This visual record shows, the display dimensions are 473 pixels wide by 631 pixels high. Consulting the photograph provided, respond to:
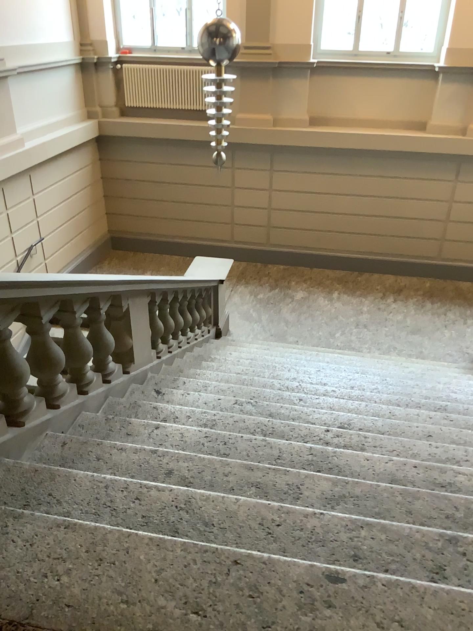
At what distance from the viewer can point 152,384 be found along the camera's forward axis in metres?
3.67

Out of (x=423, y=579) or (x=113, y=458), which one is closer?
(x=423, y=579)

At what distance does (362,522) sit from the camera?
1.93m

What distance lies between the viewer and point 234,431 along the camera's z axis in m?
2.87

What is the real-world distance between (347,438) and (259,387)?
3.66 feet

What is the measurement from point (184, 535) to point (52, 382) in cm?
112

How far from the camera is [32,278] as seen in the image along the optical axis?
220 centimetres

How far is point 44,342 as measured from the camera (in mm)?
2430

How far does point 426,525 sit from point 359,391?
84.1 inches

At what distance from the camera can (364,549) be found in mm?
1763

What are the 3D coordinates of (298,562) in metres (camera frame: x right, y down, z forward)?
(0.19, 0.76, 1.58)

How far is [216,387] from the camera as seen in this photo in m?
3.83

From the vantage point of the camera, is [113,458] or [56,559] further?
[113,458]

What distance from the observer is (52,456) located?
229 centimetres

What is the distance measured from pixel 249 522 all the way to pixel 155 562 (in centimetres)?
44

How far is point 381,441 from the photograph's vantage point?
294 cm

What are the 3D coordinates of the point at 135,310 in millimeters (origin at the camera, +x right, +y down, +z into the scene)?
(-689, 13, 3604)

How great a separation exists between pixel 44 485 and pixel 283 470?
1027 mm

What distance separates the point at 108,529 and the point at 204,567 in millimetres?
343

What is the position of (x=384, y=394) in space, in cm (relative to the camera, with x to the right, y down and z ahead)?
(114, 66, 400)
